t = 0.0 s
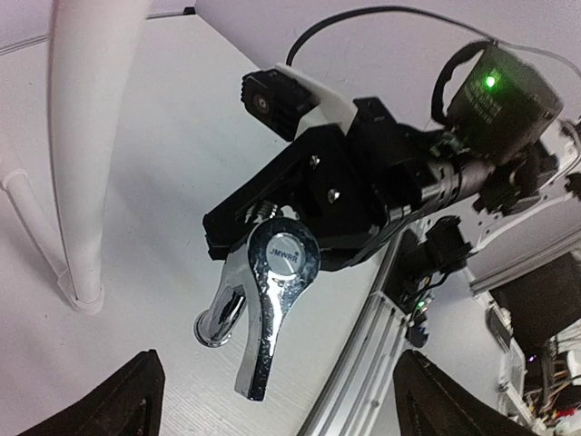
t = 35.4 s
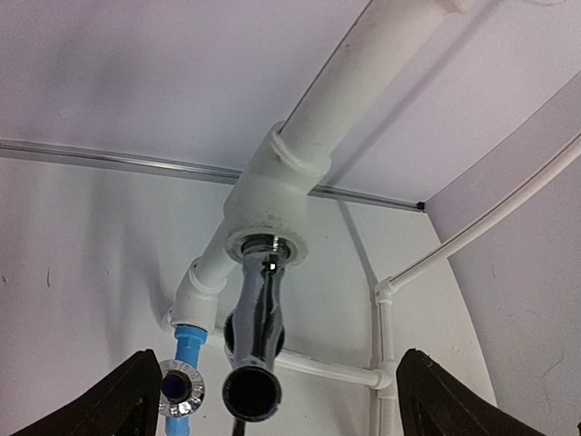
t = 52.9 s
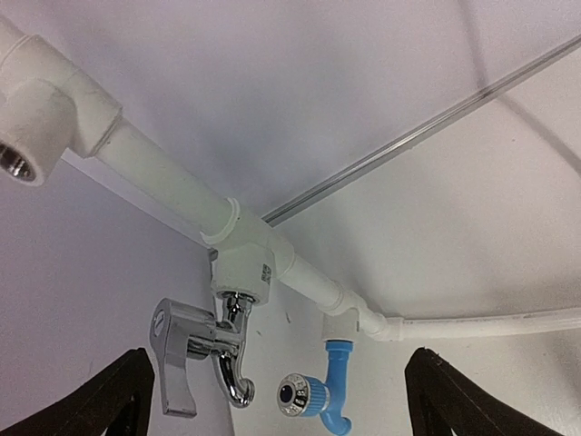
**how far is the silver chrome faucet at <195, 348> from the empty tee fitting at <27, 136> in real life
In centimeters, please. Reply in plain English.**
I'd say 13.7 cm.

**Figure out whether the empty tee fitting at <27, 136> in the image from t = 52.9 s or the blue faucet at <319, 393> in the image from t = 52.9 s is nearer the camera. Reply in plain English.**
The nearer one is the empty tee fitting.

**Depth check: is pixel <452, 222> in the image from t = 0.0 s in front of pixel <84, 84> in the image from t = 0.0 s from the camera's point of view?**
No.

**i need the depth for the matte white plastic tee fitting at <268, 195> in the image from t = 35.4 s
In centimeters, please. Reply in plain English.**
I'd say 13.4 cm.

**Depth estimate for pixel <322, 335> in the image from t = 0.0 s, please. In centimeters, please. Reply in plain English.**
That's 40.6 cm.

